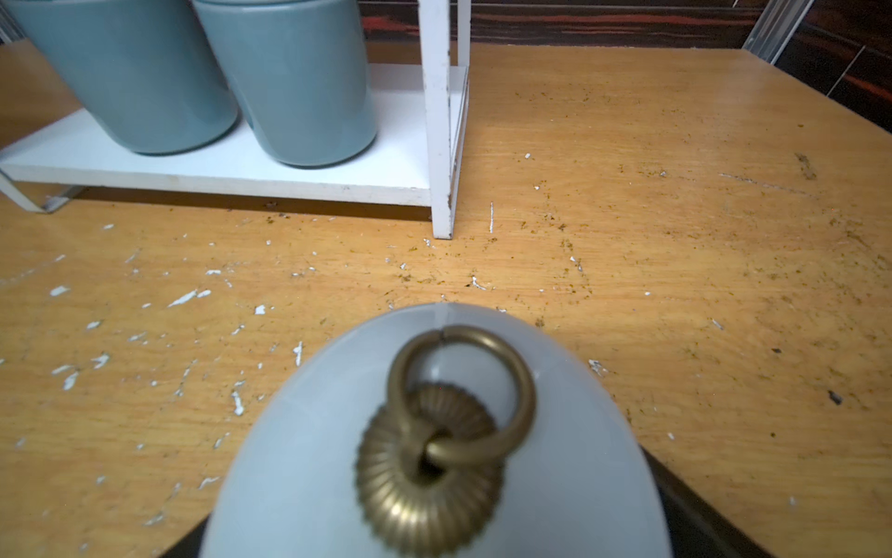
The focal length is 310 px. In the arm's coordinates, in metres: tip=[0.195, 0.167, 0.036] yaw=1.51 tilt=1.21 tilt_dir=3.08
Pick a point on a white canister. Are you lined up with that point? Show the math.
White canister: pixel (314, 459)
Going straight down, the gripper lands at: (453, 483)
Offset right in the image ≈ -0.024 m
Offset up in the image ≈ -0.012 m, ignoring height (the point only appears above the landing spot because of the viewpoint)
Image right, in the arm's axes = (cos(yaw), sin(yaw)) = (cos(1.51), sin(1.51)) = (0.061, 0.998)
Image up, in the arm's axes = (-sin(yaw), cos(yaw)) = (-0.998, 0.061)
Move = offset right * image right + offset up * image up = -0.024 * (0.061, 0.998) + (-0.012) * (-0.998, 0.061) = (0.011, -0.025) m
Target = tip + move = (0.195, 0.167) + (0.011, -0.025) = (0.206, 0.142) m
Length of the move = sqrt(0.011^2 + (-0.025)^2) = 0.027 m
Lined up (within 0.02 m)? 0.027 >= 0.02, so no
